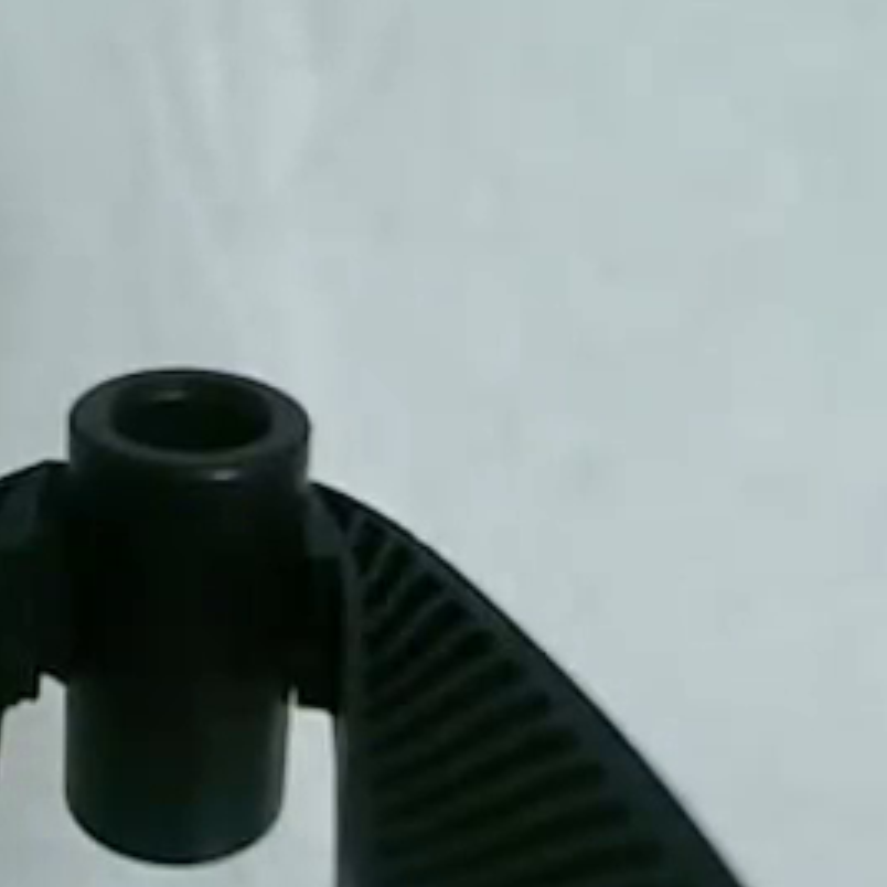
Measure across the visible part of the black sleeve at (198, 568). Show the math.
Physical size ≈ 4.4 cm
Opposite edges: (198, 372), (198, 862)
Apparent size = 862 − 372 = 490 px
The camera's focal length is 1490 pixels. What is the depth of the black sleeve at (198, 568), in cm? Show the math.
Depth = focal length × physical size ÷ apparent size = 1490 × 4.4 ÷ 490 = 13.4 cm
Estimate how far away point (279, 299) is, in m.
0.18
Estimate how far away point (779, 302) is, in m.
0.18
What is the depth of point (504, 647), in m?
0.11
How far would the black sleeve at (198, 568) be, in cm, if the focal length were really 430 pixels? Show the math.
Depth = focal length × physical size ÷ apparent size = 430 × 4.4 ÷ 490 = 3.9 cm
